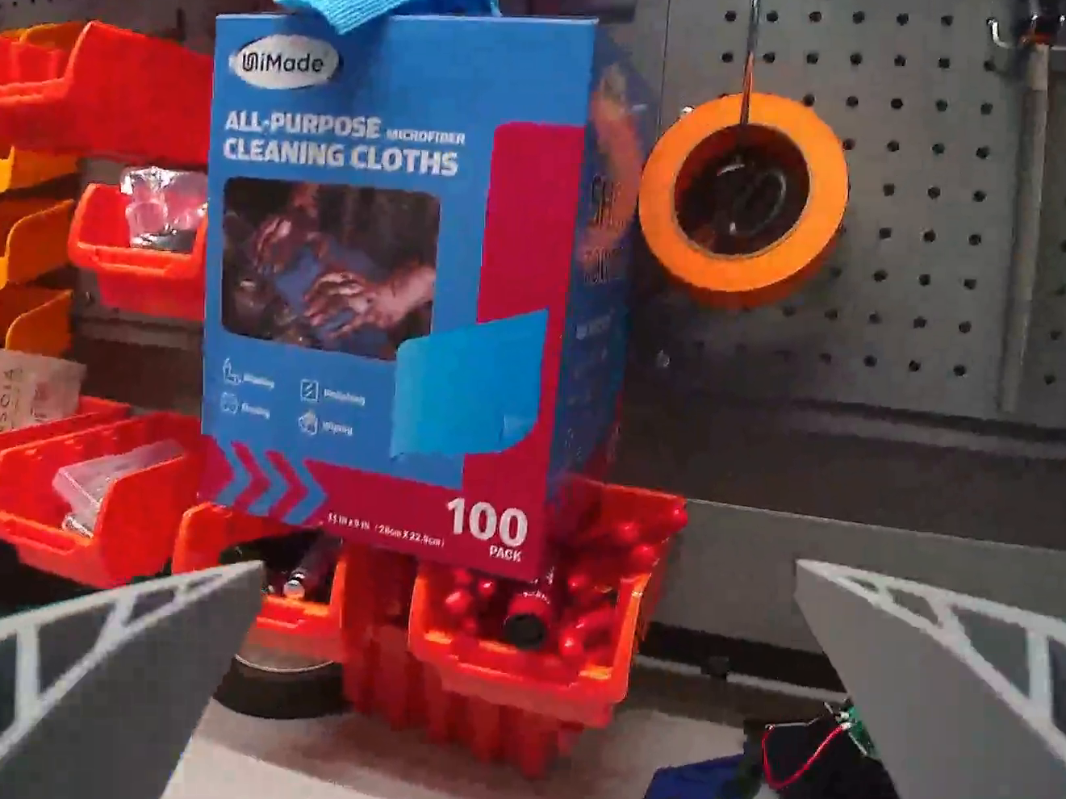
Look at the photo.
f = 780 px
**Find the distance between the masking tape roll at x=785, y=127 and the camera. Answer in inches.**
17 in

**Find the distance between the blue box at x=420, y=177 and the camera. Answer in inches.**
13 in

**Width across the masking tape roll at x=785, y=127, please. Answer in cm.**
12 cm

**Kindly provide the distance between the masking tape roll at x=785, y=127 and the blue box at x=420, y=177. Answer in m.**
0.22 m

